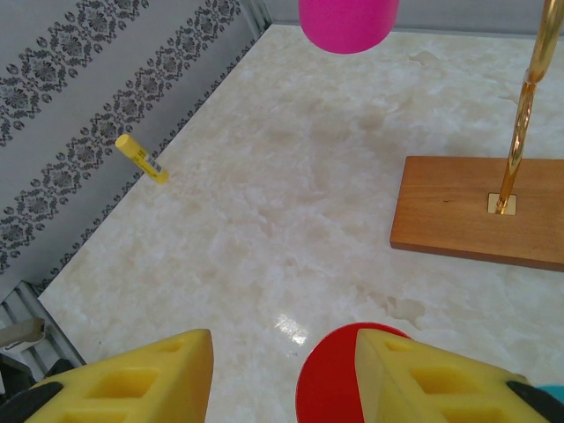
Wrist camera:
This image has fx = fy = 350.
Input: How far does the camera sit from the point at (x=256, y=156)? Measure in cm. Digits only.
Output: 56.0
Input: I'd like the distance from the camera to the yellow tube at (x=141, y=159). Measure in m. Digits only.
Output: 0.564
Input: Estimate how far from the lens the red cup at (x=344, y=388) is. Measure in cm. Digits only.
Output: 20.4
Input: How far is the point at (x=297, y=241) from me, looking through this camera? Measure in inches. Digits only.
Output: 17.8
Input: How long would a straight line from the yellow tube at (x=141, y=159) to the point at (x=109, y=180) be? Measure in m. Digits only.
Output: 0.161
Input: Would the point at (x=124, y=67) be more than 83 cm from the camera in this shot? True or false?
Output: false
